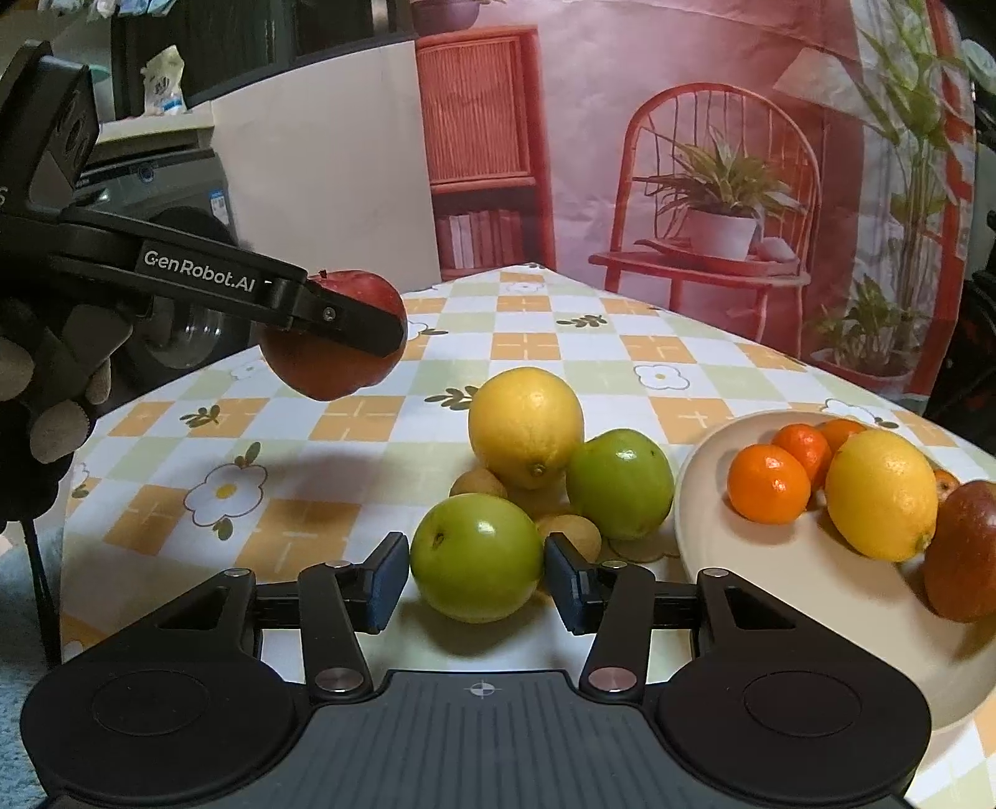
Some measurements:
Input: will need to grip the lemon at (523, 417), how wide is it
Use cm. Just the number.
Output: 5
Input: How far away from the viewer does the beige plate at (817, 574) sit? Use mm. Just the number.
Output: 155
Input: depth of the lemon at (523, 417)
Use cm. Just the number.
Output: 20
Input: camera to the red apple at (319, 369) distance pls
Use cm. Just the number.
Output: 19
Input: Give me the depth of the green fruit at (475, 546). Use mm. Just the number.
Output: 127
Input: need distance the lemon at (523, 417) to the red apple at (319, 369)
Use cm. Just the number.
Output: 9
